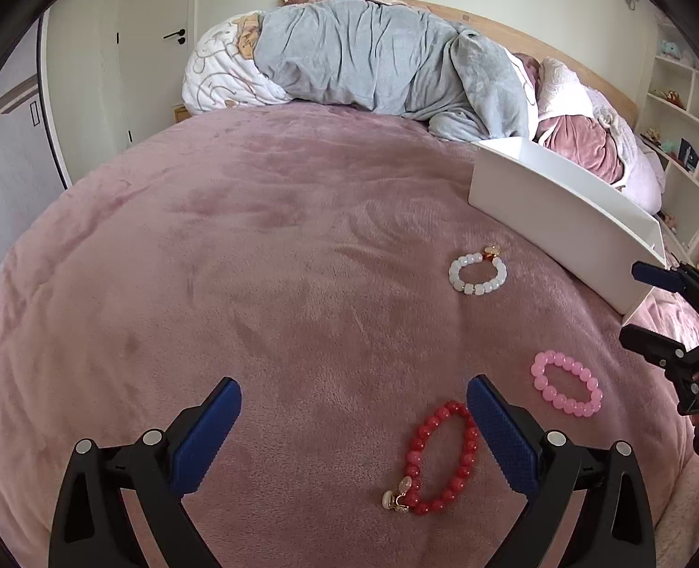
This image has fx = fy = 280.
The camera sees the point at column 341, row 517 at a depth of 12.3 centimeters.
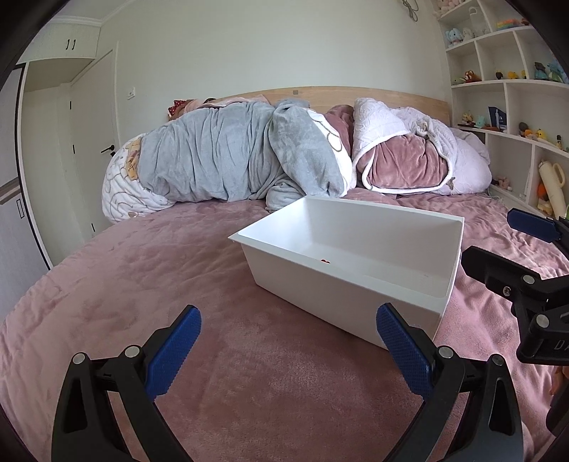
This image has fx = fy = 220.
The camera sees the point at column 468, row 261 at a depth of 9.3 centimeters.
